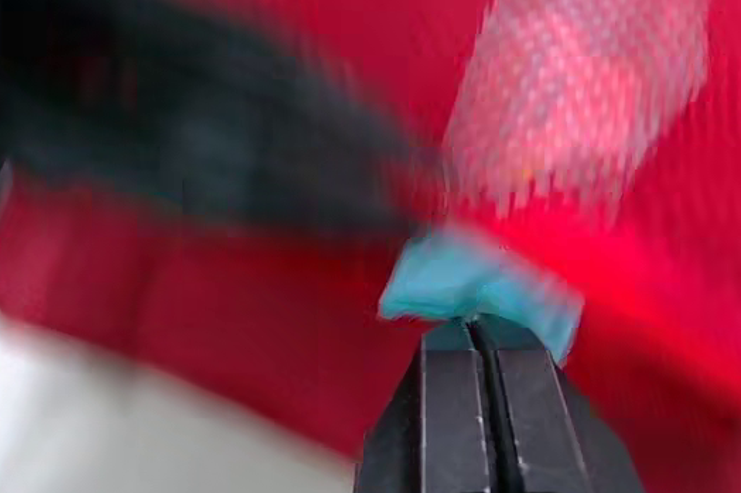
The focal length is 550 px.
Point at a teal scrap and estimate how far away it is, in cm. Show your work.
Position in the image: (473, 288)
Endpoints: (394, 266), (580, 315)
Apparent span = √((580 − 394)² + (315 − 266)²) = 192 px
True span ≈ 3.2 cm
Depth = focal length × true span ÷ apparent span = 550 × 3.2 ÷ 192 = 9.2 cm
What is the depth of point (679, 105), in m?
0.117
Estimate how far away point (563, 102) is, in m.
0.113
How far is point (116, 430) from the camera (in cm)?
12.0
